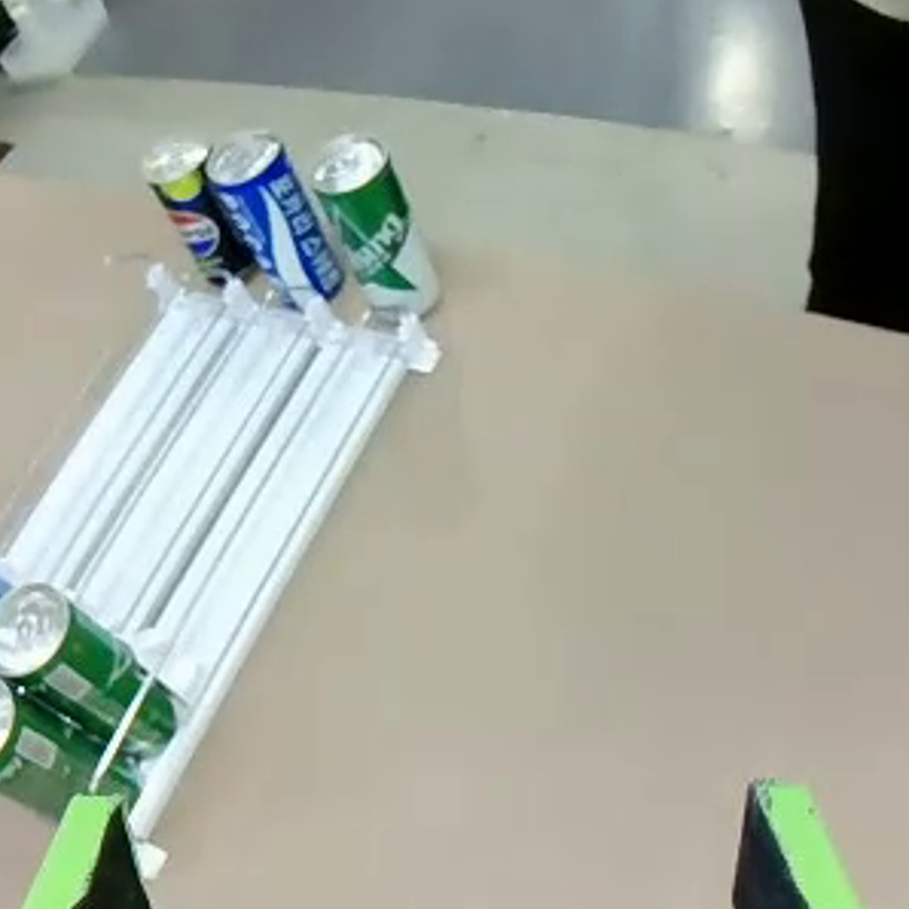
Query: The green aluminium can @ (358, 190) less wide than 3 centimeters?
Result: no
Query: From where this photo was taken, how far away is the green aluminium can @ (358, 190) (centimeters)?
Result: 65.6 centimeters
